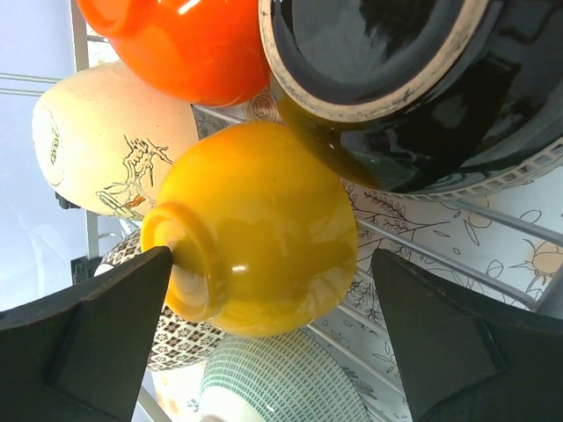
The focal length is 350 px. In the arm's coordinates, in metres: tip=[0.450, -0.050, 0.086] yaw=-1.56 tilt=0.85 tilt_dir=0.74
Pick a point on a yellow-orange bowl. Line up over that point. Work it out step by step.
Yellow-orange bowl: pixel (265, 212)
Going straight down, the gripper lands at: (271, 255)
Gap right in the image ≈ 0.009 m
Gap up in the image ≈ 0.025 m
Image right, in the arm's axes = (cos(yaw), sin(yaw)) = (cos(-1.56), sin(-1.56)) = (0.011, -1.000)
Image up, in the arm's axes = (-sin(yaw), cos(yaw)) = (1.000, 0.011)
Move = gap right × image right + gap up × image up = 0.009 × (0.011, -1.000) + 0.025 × (1.000, 0.011) = (0.025, -0.009) m
Target = tip + move = (0.450, -0.050) + (0.025, -0.009) = (0.475, -0.059) m
Distance to move = √(0.025² + (-0.009)²) = 0.027 m
Lined up before the move (within 0.02 m)? 0.027 ≥ 0.02, so no
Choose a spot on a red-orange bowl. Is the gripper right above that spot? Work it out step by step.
Red-orange bowl: pixel (186, 45)
Going straight down, the gripper lands at: (271, 255)
Gap right in the image ≈ -0.034 m
Gap up in the image ≈ 0.086 m
Image right, in the arm's axes = (cos(yaw), sin(yaw)) = (cos(-1.56), sin(-1.56)) = (0.011, -1.000)
Image up, in the arm's axes = (-sin(yaw), cos(yaw)) = (1.000, 0.011)
Move = gap right × image right + gap up × image up = -0.034 × (0.011, -1.000) + 0.086 × (1.000, 0.011) = (0.086, 0.035) m
Target = tip + move = (0.450, -0.050) + (0.086, 0.035) = (0.536, -0.015) m
Distance to move = √(0.086² + 0.035²) = 0.093 m
Lined up (within 0.02 m)? 0.093 ≥ 0.02, so no
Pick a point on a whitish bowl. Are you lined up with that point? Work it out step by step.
Whitish bowl: pixel (106, 141)
Going straight down, the gripper lands at: (271, 255)
Gap right in the image ≈ -0.100 m
Gap up in the image ≈ 0.045 m
Image right, in the arm's axes = (cos(yaw), sin(yaw)) = (cos(-1.56), sin(-1.56)) = (0.011, -1.000)
Image up, in the arm's axes = (-sin(yaw), cos(yaw)) = (1.000, 0.011)
Move = gap right × image right + gap up × image up = -0.100 × (0.011, -1.000) + 0.045 × (1.000, 0.011) = (0.044, 0.100) m
Target = tip + move = (0.450, -0.050) + (0.044, 0.100) = (0.494, 0.050) m
Distance to move = √(0.044² + 0.100²) = 0.109 m
Lined up (within 0.02 m)? 0.109 ≥ 0.02, so no
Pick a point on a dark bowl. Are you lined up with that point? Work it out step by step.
Dark bowl: pixel (413, 88)
Going straight down, the gripper lands at: (271, 255)
Gap right in the image ≈ 0.064 m
Gap up in the image ≈ 0.064 m
Image right, in the arm's axes = (cos(yaw), sin(yaw)) = (cos(-1.56), sin(-1.56)) = (0.011, -1.000)
Image up, in the arm's axes = (-sin(yaw), cos(yaw)) = (1.000, 0.011)
Move = gap right × image right + gap up × image up = 0.064 × (0.011, -1.000) + 0.064 × (1.000, 0.011) = (0.065, -0.063) m
Target = tip + move = (0.450, -0.050) + (0.065, -0.063) = (0.515, -0.113) m
Distance to move = √(0.065² + (-0.063)²) = 0.091 m
Lined up (within 0.02 m)? 0.091 ≥ 0.02, so no
